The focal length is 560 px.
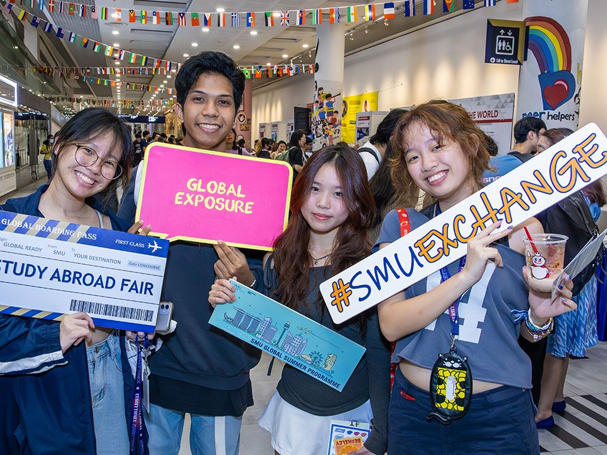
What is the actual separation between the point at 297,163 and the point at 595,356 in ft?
16.0

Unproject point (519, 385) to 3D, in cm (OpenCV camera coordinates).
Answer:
(54, 40, 143)

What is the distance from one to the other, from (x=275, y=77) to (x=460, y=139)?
22337mm

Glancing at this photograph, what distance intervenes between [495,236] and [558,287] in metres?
0.18

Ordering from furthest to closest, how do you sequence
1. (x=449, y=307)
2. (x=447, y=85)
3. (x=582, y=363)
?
(x=447, y=85) → (x=582, y=363) → (x=449, y=307)

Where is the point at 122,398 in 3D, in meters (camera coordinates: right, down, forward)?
(-0.54, 0.51, 1.63)

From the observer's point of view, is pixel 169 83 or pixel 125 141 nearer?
pixel 125 141

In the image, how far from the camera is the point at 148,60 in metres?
18.6

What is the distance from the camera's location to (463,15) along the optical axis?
35.1 ft

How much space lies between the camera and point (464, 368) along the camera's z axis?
140 cm

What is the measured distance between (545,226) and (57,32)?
10.5 meters

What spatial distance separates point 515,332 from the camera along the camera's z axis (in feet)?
5.01

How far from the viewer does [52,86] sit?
2570cm

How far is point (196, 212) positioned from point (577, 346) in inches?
121

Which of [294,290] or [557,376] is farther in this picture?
[557,376]

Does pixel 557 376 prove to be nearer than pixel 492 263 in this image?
No

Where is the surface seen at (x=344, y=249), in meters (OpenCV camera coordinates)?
(0.12, 0.07, 1.71)

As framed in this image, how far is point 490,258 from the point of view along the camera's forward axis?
133 centimetres

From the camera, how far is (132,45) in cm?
1675

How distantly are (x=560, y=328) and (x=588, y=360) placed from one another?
1522 mm

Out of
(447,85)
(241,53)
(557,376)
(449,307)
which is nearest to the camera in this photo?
(449,307)

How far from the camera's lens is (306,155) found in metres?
9.36

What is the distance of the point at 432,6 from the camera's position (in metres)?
7.52
